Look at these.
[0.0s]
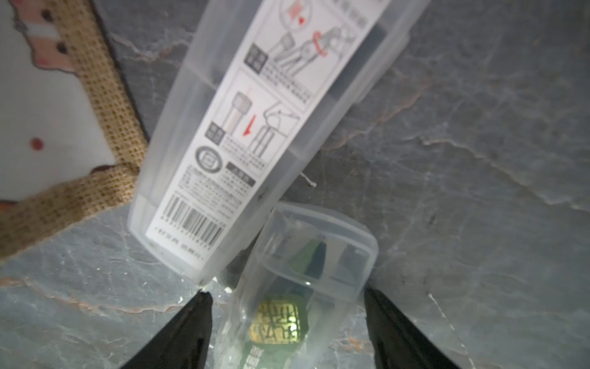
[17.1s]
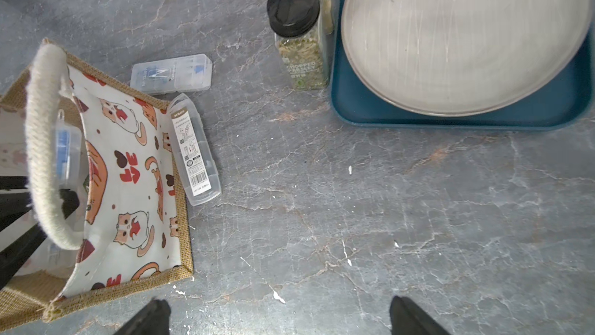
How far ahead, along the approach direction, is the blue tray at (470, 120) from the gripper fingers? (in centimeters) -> 17 centimeters
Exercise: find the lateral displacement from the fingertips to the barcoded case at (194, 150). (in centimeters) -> 11 centimeters left
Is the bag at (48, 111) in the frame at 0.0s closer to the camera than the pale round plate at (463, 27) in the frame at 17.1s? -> yep
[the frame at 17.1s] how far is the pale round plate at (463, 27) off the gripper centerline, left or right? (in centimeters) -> 18 centimeters right
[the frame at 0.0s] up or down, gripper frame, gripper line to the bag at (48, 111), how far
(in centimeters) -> 8 centimeters up
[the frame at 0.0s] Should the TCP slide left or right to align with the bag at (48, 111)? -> left
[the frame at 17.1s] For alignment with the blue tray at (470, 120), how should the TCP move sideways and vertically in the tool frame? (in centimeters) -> 18 centimeters right and 2 centimeters up
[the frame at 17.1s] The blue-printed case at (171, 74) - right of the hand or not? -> nope
